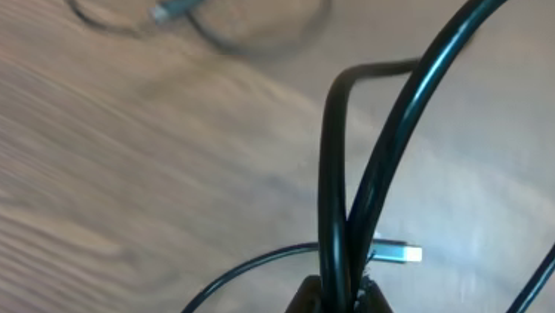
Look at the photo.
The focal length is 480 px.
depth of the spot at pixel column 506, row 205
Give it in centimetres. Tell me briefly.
Roughly 35.5 cm from the viewpoint.
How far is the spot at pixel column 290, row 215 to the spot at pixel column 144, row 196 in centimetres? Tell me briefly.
Approximately 11.0 cm.
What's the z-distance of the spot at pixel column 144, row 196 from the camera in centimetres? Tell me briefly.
About 37.7 cm from the camera.
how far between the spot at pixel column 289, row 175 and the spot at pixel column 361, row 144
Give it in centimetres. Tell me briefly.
roughly 6.1 cm
